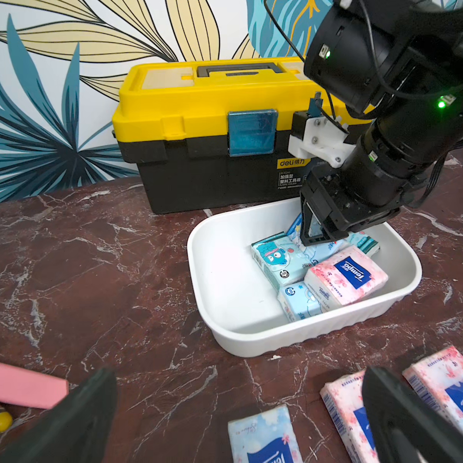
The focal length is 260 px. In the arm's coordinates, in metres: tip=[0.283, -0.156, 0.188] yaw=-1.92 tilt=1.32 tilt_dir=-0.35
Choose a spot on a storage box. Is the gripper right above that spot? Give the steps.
Storage box: at (222, 280)
Spot straight below the gripper: below the picture
Error right in the picture ≈ -0.018 m
Error up in the picture ≈ 0.178 m
Picture right, in the arm's axes = (cos(yaw), sin(yaw)) = (cos(-1.92), sin(-1.92)) = (-0.342, -0.940)
Picture up, in the arm's axes = (-sin(yaw), cos(yaw)) = (0.940, -0.342)
Move = error right * picture right + error up * picture up = -0.018 * (-0.342, -0.940) + 0.178 * (0.940, -0.342) = (0.173, -0.044) m
New position = tip + move = (0.283, -0.156) + (0.173, -0.044) = (0.456, -0.200) m
Distance to move = sqrt(0.173^2 + (-0.044)^2) = 0.179 m
Lined up (within 0.02 m)? 0.179 >= 0.02, so no
